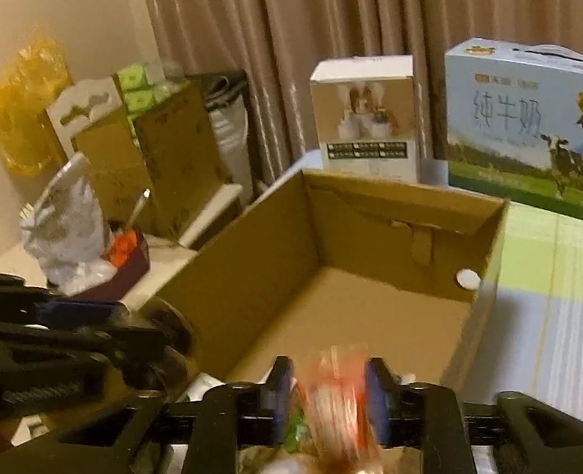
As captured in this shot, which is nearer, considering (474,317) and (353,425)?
(353,425)

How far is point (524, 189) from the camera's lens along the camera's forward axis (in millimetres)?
511

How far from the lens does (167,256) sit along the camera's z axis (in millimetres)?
1107

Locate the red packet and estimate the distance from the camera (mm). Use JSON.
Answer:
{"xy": [338, 412], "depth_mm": 126}

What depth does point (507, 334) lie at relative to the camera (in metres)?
0.362

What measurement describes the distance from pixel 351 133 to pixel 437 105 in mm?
946

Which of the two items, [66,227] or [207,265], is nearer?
[207,265]

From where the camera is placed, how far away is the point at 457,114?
20.59 inches

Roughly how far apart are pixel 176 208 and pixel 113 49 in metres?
1.003

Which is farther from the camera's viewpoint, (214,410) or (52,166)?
(52,166)

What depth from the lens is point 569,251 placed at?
43.3 centimetres

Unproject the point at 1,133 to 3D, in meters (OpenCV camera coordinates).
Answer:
(-1.046, -0.388, 1.226)

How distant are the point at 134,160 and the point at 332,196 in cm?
84.3

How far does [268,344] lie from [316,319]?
0.057 meters

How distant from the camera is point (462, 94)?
19.80 inches

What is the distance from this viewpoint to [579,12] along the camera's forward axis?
96.5 centimetres

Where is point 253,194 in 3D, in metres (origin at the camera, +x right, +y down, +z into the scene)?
(-0.164, -0.183, 1.820)

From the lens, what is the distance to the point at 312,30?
4.719 feet
